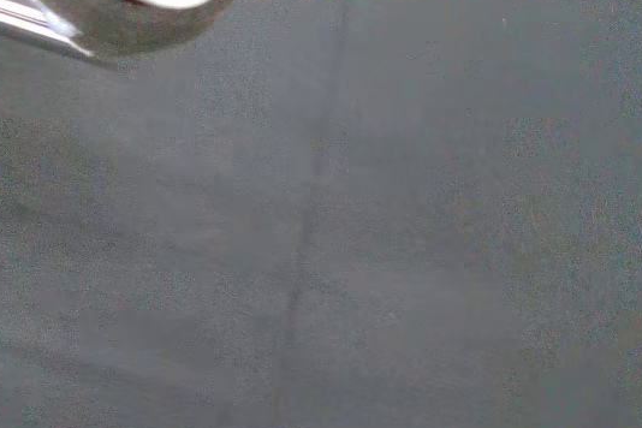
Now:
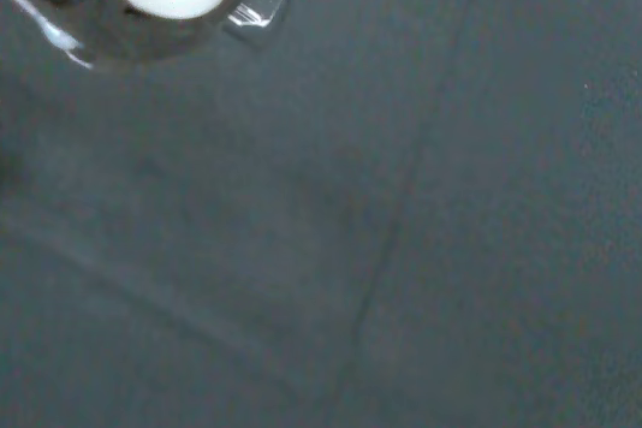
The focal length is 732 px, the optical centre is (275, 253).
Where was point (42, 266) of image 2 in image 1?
out of view
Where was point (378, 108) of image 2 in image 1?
[271, 99]
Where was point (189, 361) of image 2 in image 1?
[96, 402]
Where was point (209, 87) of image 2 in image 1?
[77, 118]
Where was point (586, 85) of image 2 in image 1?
[504, 24]
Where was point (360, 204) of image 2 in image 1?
[269, 198]
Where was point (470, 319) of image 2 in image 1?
[422, 287]
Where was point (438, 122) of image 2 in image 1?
[342, 97]
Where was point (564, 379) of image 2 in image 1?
[549, 328]
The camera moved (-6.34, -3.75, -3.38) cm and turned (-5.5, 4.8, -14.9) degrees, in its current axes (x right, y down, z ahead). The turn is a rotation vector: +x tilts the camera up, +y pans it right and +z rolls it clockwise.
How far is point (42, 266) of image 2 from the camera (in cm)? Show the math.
Same point in image 1: out of view, so can't triangulate
Depth by eye ≈ 29.6 cm
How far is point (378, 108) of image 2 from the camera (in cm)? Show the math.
Same point in image 1: (271, 99)
Lens distortion: small
Corrected for the turn = (271, 99) rotated by (5.5, -4.8, 14.9) degrees = (259, 21)
Parallax in x = 259 - 378 = -119 px
Pixels from centre = 259 - 275 = -16 px
Depth = (focal length * move right - pixels from centre * move ahead) / parallax = (732 * (-6.34) - (-16) * (-3.38)) / (-119) = (-4640.88 - 54.08) / (-119) = -4694.96 / (-119) = 39.5 cm
